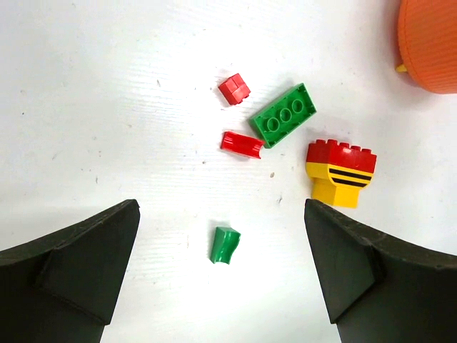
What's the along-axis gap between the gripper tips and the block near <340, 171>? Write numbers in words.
nine centimetres
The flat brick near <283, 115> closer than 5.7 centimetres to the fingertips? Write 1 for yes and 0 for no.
0
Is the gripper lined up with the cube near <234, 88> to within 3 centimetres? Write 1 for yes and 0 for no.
1
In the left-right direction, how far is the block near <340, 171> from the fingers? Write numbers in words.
right: eleven centimetres
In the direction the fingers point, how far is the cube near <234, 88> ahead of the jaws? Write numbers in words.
twelve centimetres
